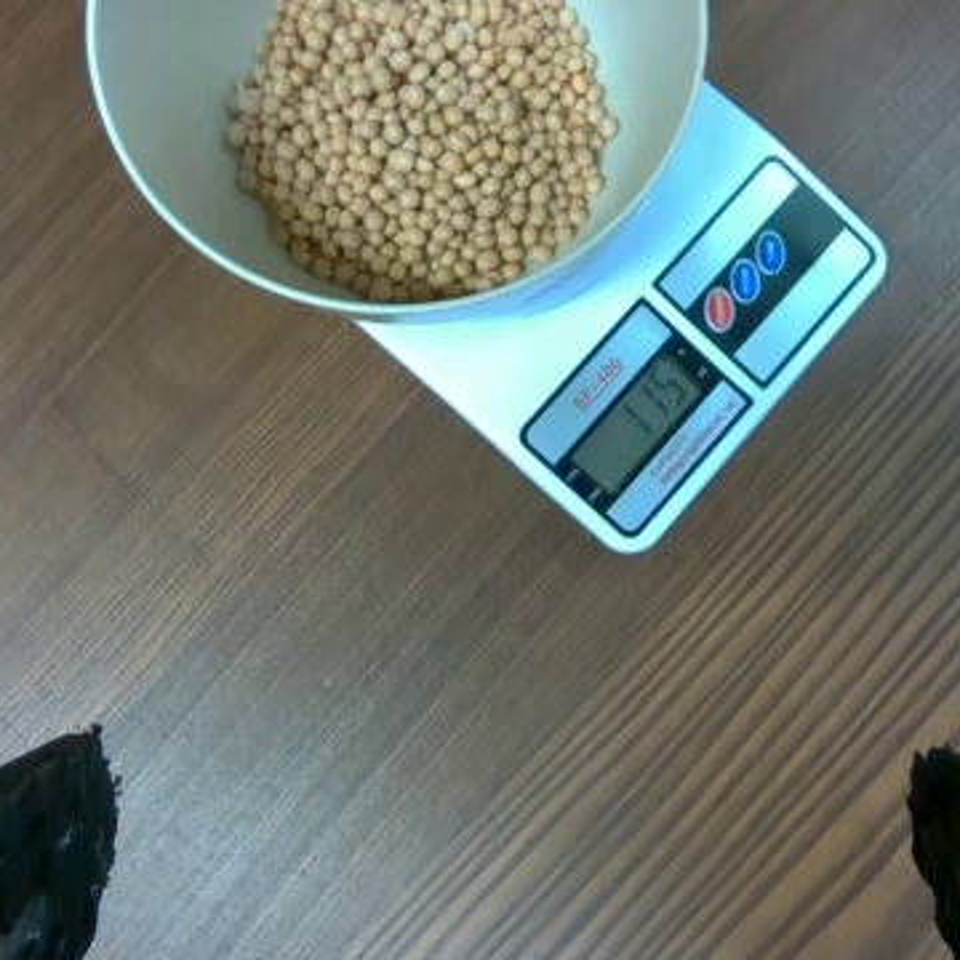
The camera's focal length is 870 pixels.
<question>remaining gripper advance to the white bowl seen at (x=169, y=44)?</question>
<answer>212mm</answer>
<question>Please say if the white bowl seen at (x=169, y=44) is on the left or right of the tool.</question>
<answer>left</answer>
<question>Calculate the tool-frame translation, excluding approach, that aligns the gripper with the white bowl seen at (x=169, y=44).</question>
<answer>107mm to the left / 77mm up</answer>
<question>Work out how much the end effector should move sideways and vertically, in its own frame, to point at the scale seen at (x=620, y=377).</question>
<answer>30mm to the right / 29mm down</answer>
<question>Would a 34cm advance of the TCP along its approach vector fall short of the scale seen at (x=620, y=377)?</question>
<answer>no</answer>
